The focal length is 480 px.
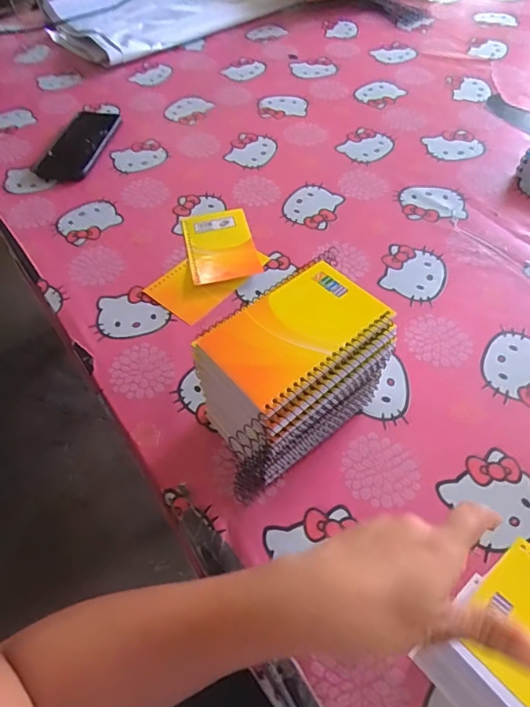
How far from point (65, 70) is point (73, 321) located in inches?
24.35

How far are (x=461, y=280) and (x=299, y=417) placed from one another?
0.999 ft

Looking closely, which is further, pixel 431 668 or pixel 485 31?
pixel 485 31

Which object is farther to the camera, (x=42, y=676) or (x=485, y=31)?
(x=485, y=31)

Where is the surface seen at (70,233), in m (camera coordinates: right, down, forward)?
(-0.246, -0.152, 0.603)

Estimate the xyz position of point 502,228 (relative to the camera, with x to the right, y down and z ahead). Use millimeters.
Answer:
(289, -152, 579)

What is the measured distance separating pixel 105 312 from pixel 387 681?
42.4 cm

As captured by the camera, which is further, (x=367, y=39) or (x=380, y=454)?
(x=367, y=39)

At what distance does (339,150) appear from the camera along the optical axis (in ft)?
2.28

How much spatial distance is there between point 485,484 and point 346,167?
46.3 cm

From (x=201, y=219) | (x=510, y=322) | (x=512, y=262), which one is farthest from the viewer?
(x=201, y=219)

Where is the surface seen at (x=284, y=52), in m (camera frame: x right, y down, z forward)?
(0.037, -0.559, 0.888)

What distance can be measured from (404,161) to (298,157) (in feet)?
0.49

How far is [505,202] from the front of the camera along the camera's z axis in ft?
2.00

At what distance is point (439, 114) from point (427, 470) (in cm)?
59.4

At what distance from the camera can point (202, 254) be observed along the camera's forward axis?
57.1 cm

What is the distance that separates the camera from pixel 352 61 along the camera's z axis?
0.85 meters

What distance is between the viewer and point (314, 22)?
0.95m

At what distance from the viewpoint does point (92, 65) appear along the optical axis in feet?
2.81

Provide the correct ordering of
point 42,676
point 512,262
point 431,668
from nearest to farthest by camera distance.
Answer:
1. point 42,676
2. point 431,668
3. point 512,262

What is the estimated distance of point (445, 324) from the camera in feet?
1.64

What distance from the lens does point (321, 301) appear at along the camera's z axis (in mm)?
373

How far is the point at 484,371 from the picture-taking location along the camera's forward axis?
1.518 feet
